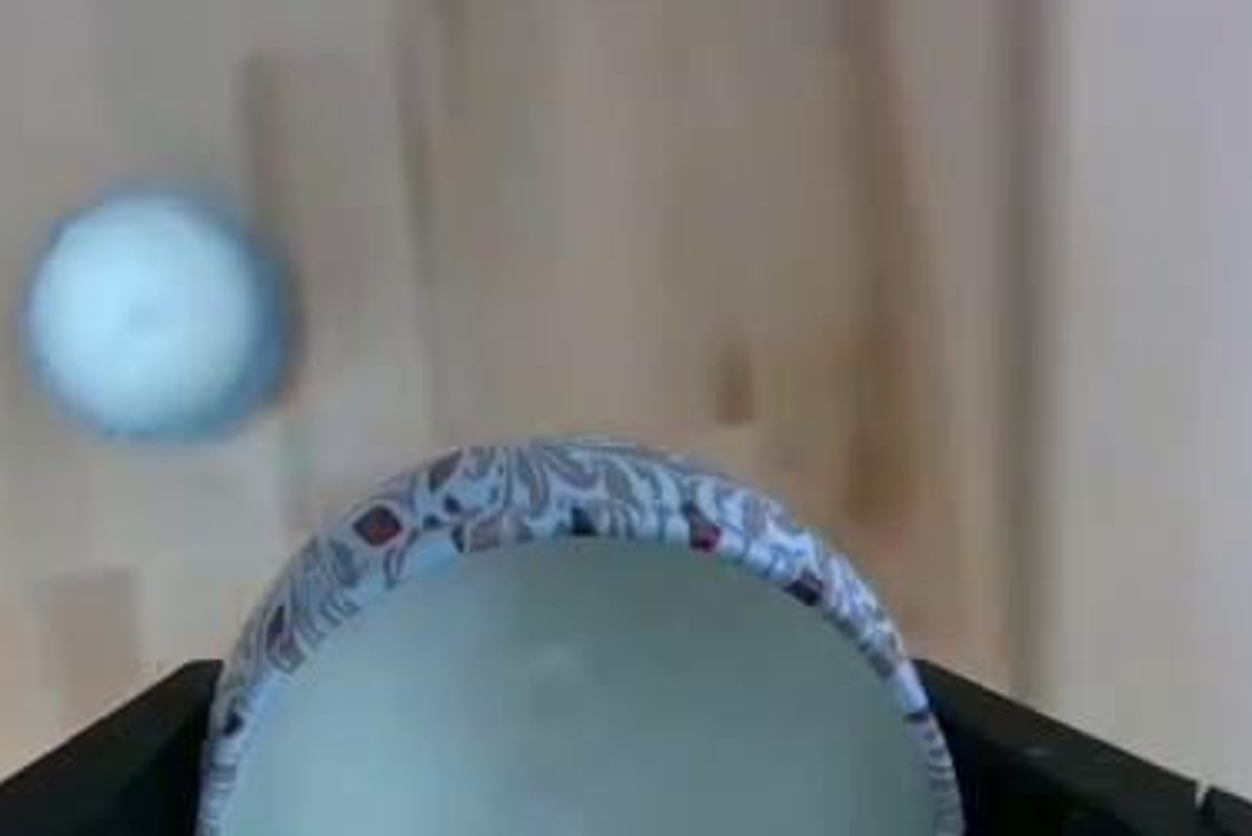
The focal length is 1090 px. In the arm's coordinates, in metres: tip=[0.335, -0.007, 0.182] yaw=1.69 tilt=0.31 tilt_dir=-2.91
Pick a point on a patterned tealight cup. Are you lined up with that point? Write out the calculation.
Patterned tealight cup: at (577, 821)
Spot straight below the gripper: (576, 727)
Offset right in the picture ≈ 0.000 m
Offset up in the picture ≈ -0.003 m
Picture right, in the arm's axes = (cos(yaw), sin(yaw)) = (cos(1.69), sin(1.69)) = (-0.119, 0.993)
Picture up, in the arm's axes = (-sin(yaw), cos(yaw)) = (-0.993, -0.119)
Move = offset right × picture right + offset up × picture up = 0.000 × (-0.119, 0.993) + (-0.003) × (-0.993, -0.119) = (0.003, 0.000) m
New position = tip + move = (0.335, -0.007) + (0.003, 0.000) = (0.338, -0.007) m
Length of the move = √(0.003² + 0.000²) = 0.003 m
Lined up (within 0.02 m)? 0.003 < 0.02, so yes
